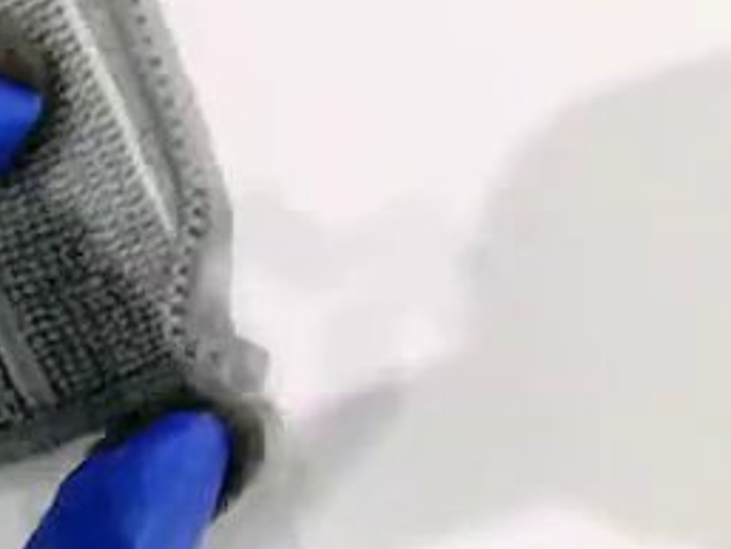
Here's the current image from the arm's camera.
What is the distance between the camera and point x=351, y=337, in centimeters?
Approx. 14.2 centimeters
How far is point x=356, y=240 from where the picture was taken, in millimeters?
Approx. 139 millimeters
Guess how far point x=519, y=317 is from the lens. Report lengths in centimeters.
Approx. 13.7 centimeters
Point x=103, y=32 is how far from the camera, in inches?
Approx. 5.5 inches
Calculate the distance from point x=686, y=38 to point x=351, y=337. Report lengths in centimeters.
Approx. 4.7 centimeters
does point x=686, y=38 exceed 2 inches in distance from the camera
Yes
